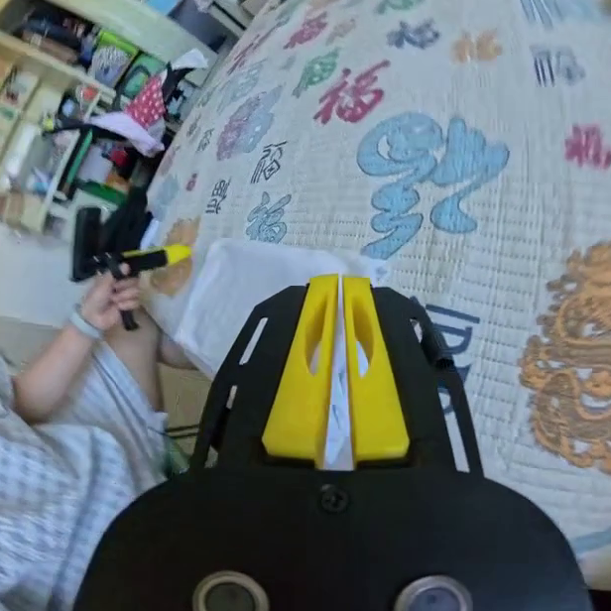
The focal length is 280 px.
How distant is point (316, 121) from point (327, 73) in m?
0.113

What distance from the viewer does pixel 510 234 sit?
7.02 inches

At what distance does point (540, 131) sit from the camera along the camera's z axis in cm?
16.1

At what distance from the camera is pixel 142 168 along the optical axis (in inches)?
91.16

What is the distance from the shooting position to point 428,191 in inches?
8.89

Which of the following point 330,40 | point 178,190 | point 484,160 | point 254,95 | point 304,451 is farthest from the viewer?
point 178,190

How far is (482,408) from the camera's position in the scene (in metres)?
0.173

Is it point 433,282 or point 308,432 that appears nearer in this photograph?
point 308,432

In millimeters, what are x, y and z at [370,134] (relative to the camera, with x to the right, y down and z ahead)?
(70, -195, 277)

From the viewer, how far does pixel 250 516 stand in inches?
1.78

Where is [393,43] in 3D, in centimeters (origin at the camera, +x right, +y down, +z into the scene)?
(11.4, -37.6, 27.8)

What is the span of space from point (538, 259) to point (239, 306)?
0.327m

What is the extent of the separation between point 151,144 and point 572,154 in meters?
1.459

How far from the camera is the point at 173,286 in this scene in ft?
1.688

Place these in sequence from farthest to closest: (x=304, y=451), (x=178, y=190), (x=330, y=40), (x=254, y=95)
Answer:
(x=178, y=190)
(x=254, y=95)
(x=330, y=40)
(x=304, y=451)

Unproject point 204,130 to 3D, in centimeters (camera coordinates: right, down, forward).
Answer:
(-27.3, -44.1, 61.6)

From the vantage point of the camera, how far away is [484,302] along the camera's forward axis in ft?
0.610

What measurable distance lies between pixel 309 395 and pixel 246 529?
1.48 inches

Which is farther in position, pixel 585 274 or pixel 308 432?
pixel 585 274

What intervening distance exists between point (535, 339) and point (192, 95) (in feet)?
9.354

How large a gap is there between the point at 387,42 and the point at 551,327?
0.431 meters

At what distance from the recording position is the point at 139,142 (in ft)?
3.412

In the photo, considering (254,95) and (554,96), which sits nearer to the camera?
(554,96)
